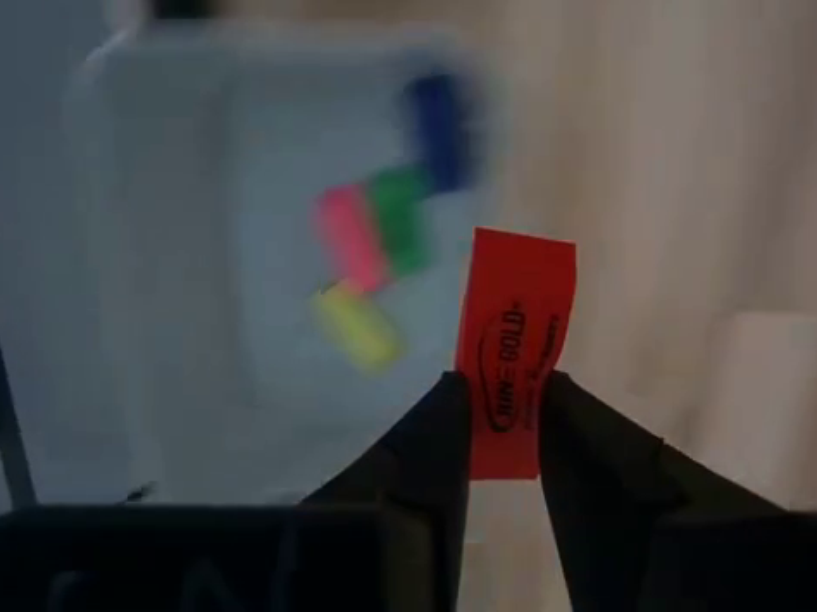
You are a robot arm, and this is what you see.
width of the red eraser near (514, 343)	2 centimeters
